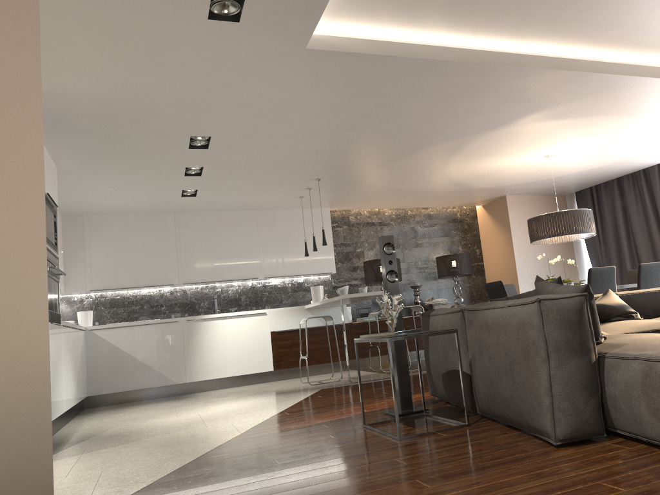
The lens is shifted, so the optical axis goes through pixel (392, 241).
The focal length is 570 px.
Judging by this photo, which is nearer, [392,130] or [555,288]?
[555,288]

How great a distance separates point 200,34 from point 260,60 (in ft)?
1.63

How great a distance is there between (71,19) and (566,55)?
3655mm

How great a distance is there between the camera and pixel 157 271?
7.80m

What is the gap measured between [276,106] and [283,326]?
13.3 feet

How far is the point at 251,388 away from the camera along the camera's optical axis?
7.13m

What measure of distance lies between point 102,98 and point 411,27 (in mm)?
2331

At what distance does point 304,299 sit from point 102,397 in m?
3.05

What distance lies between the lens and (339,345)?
823cm

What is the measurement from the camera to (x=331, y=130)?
5409 millimetres

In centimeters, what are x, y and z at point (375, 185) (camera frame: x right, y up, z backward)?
(-23, 77, -776)

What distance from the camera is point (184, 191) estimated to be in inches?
280

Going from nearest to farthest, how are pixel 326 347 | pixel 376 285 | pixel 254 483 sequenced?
pixel 254 483
pixel 326 347
pixel 376 285

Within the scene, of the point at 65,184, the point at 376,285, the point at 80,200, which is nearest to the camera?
the point at 65,184

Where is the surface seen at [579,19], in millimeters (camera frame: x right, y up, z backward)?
(1380, 1645, -4184)

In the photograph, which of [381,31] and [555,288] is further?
[381,31]

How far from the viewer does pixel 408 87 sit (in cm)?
460

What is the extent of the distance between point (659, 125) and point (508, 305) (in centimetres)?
456

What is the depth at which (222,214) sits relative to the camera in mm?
8262

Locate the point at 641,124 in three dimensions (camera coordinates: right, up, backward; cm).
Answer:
(278, 131, -633)

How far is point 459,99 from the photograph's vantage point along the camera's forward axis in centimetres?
499

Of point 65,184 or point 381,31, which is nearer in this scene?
point 381,31

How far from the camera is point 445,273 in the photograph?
9.35 metres
